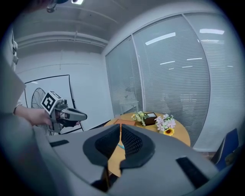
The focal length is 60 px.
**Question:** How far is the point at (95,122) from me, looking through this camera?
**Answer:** 165 centimeters

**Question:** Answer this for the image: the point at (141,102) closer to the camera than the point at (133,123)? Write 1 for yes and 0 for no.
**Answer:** 0

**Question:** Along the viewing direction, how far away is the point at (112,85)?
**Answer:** 172 centimeters

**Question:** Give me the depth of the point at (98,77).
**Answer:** 173 centimeters

